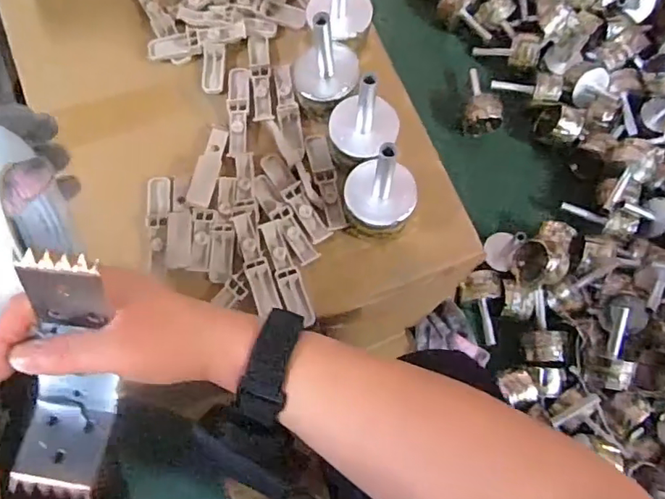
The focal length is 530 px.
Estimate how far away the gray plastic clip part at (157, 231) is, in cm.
48.2
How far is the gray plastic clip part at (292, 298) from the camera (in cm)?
45.9
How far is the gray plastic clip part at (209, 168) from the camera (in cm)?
48.9
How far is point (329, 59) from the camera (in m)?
0.438
